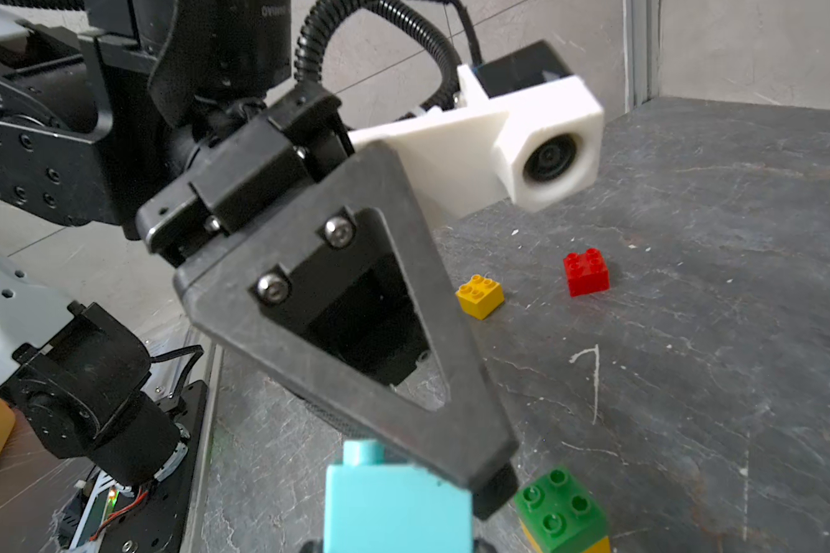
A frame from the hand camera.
To hold on to the green brick @ (x=561, y=515) for as long as possible while panning, which way should the camera go, right or left? Right.
To switch this shot from landscape to portrait, suppose you rotate it a quarter turn to the left, counterclockwise. Would the light blue lego brick @ (x=399, y=515) then sit above or below the green brick @ (x=561, y=515)? Below.
Pulled directly away from the camera, would the yellow brick @ (x=478, y=295) lead the way ahead of the light blue lego brick @ (x=399, y=515)? Yes.
